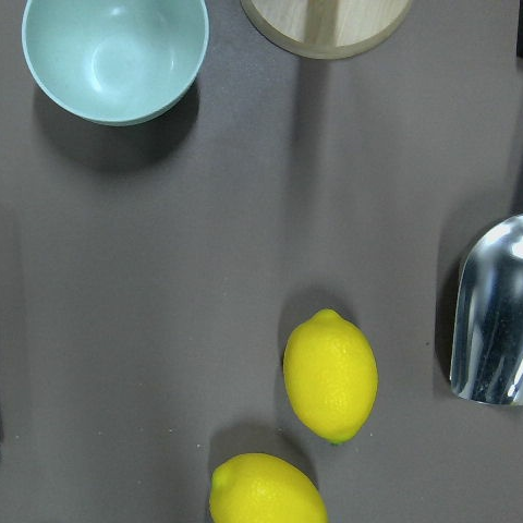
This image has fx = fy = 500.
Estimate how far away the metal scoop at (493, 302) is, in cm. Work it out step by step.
Physical span ≈ 13.4 cm
Endpoints: (493, 227), (493, 403)
Apparent span = 403 - 227 = 176 px
Distance = focal length · physical span / apparent span = 500 · 13.4 / 176 = 38.1 cm
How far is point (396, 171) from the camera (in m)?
0.405
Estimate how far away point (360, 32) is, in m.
0.404
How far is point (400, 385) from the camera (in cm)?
39.3
